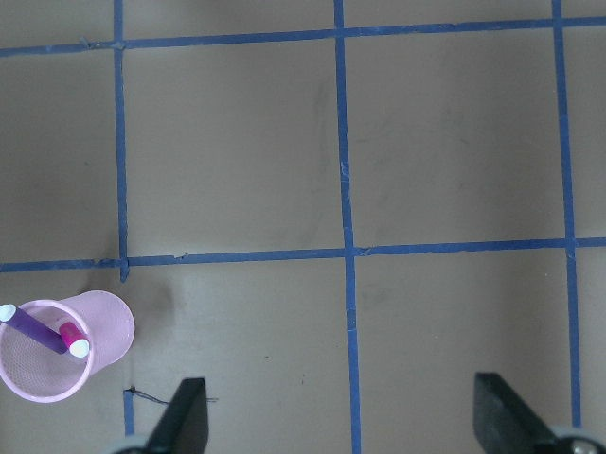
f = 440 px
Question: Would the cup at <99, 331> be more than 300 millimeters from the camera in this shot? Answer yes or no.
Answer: Yes

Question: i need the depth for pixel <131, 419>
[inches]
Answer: 18.9 inches

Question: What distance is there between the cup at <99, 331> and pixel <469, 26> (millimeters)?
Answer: 487 millimeters

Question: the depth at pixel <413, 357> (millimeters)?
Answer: 474 millimeters

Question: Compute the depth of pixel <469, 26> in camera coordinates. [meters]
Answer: 0.477 meters

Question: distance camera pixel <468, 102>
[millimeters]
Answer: 476 millimeters

